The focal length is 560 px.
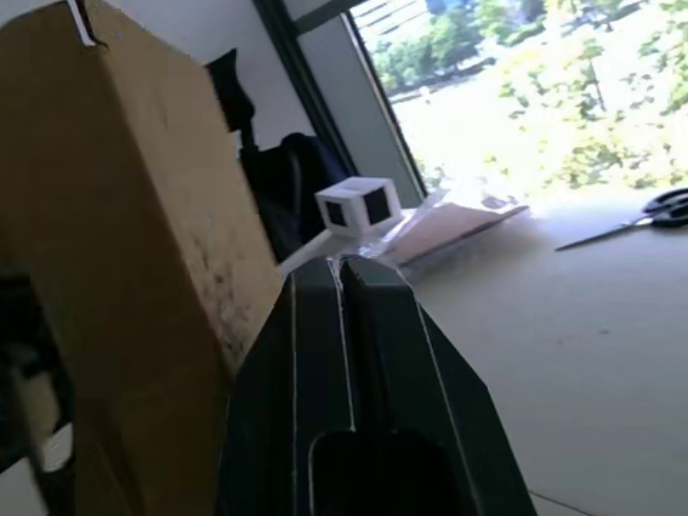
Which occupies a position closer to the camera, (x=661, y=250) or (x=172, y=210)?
(x=172, y=210)

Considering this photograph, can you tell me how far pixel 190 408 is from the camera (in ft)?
0.293

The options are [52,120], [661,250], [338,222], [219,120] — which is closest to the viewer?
[52,120]

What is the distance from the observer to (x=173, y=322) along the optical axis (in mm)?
87

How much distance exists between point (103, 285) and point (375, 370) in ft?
0.152

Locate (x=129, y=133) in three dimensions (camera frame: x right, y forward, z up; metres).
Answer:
(-0.033, 0.083, 0.019)

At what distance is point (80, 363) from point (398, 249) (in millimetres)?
552

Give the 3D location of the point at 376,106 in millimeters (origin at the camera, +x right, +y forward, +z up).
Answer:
(54, 926, 252)

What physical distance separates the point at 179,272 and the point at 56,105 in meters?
0.032

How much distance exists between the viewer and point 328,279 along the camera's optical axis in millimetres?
81

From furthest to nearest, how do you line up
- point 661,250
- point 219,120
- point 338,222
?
point 338,222 → point 661,250 → point 219,120

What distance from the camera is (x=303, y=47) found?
91.6cm

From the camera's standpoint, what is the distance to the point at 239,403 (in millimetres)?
65

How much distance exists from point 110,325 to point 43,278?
13 mm

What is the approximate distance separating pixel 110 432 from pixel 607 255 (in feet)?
1.529

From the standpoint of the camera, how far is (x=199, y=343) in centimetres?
8.7

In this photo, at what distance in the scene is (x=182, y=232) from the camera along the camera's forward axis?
90mm

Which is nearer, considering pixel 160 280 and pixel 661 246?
pixel 160 280

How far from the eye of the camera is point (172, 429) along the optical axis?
0.295ft

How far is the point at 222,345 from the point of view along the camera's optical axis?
0.293 ft

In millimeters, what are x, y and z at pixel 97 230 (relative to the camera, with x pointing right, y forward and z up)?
(-38, 85, 4)

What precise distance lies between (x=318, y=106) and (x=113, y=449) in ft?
2.929

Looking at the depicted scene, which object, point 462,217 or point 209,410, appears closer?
point 209,410
